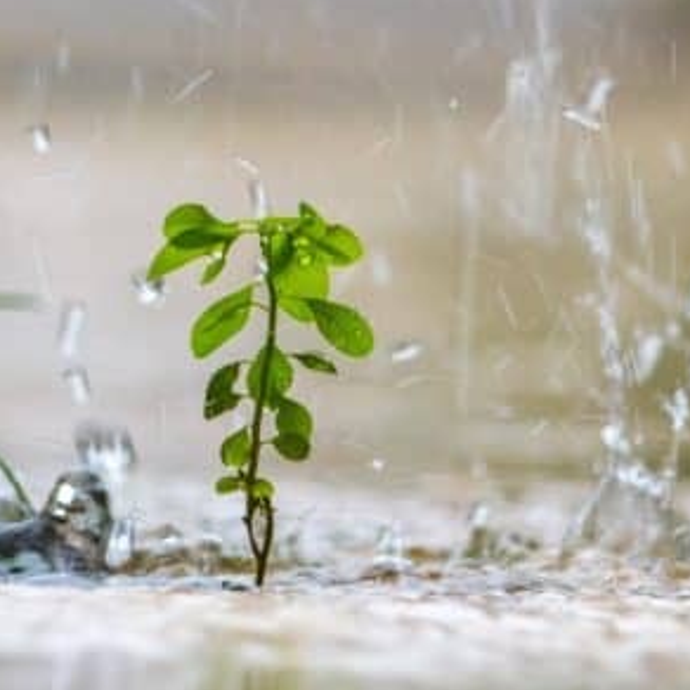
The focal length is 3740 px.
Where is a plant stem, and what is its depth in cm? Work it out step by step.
Location: (258, 443)
Edges: (258, 584), (268, 239)
Span in the image = √((268 - 258)² + (584 - 239)²) = 345 px
Physical span ≈ 5.8 cm
Depth = focal length · physical span / span in the image = 3740 · 5.8 / 345 = 62.9 cm
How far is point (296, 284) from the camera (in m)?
0.620
